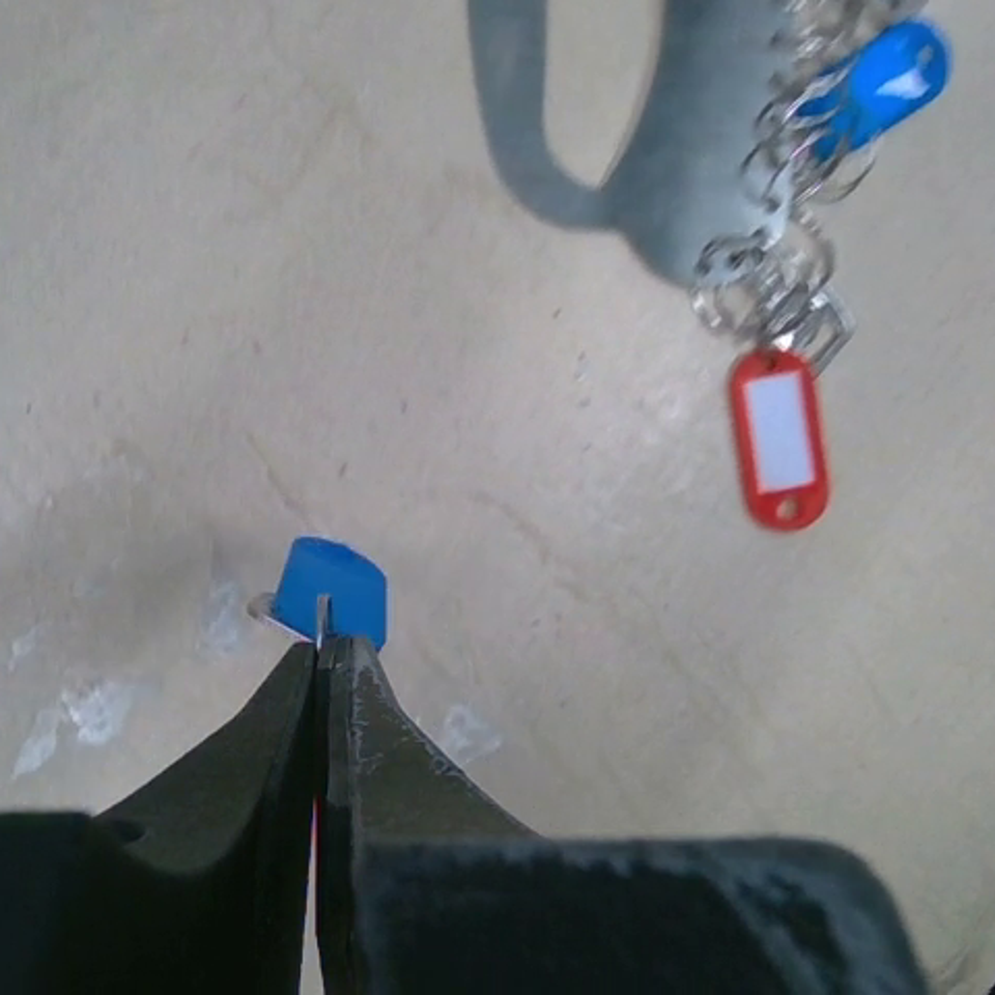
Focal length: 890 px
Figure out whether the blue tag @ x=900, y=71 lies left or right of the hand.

right

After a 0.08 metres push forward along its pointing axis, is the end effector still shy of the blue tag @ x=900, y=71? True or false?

true

